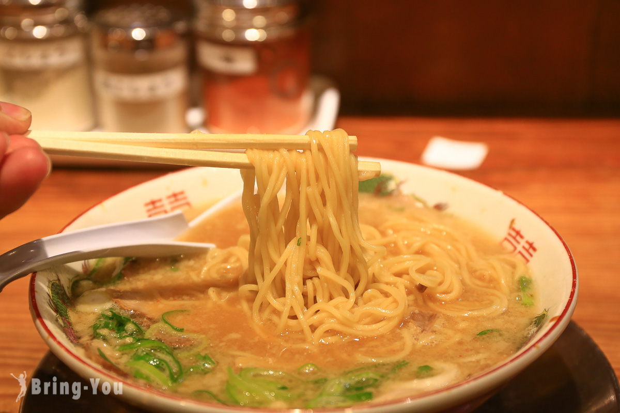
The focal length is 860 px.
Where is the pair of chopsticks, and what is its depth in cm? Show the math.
Location: (177, 148)
Endpoints: (29, 136), (378, 165)
Size in pixels = sqrt((378 - 29)^2 + (165 - 136)^2) = 350 px
Actual size: about 13.6 cm
Depth = focal length * actual size / size in pixels = 860 * 13.6 / 350 = 33.4 cm
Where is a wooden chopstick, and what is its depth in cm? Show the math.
Location: (166, 155)
Endpoints: (34, 140), (379, 172)
Size in pixels = sqrt((379 - 34)^2 + (172 - 140)^2) = 346 px
Actual size: about 13.1 cm
Depth = focal length * actual size / size in pixels = 860 * 13.1 / 346 = 32.6 cm
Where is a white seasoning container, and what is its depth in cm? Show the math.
Location: (141, 68)
Endpoints: (135, 4), (149, 132)
Size in pixels = sqrt((149 - 135)^2 + (132 - 4)^2) = 129 px
Actual size: about 8.2 cm
Depth = focal length * actual size / size in pixels = 860 * 8.2 / 129 = 54.7 cm
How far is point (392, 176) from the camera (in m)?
0.44
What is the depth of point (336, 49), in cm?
67.5
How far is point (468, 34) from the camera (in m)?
0.65
